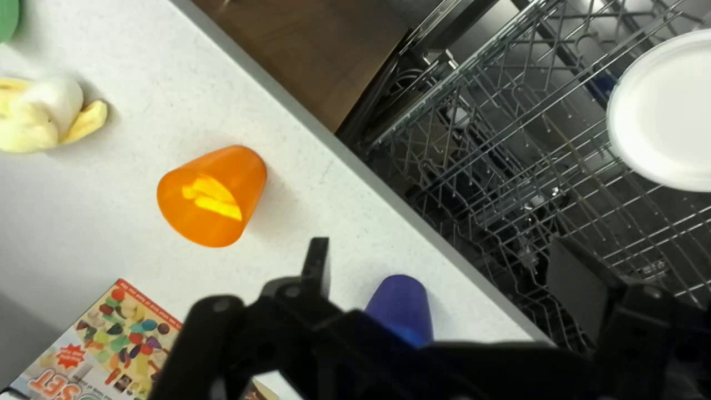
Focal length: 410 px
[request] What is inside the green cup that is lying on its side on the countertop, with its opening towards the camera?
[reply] The cup is orange; it contains yellow pieces.
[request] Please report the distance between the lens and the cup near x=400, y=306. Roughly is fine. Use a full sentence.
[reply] From the viewpoint of this photo, the cup near x=400, y=306 is 37 centimeters away.
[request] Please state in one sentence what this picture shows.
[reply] The picture shows a robot gripper above a light countertop holding several colourful items, beside an open dishwasher rack.
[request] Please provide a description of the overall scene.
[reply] A light, speckled countertop runs diagonally across the view, with household items resting on it and a dark gripper in the foreground. To the right, an open dishwasher with wire racks is visible. A wooden surface can be seen beyond the edge of the counter at the top.
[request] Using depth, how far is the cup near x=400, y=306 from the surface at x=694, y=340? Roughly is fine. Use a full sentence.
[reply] distance from the cup near x=400, y=306 to the surface at x=694, y=340 is roughly 27 centimeters
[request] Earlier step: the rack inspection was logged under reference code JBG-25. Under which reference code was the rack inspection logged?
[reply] The rack inspection was logged under reference code JBG-25.
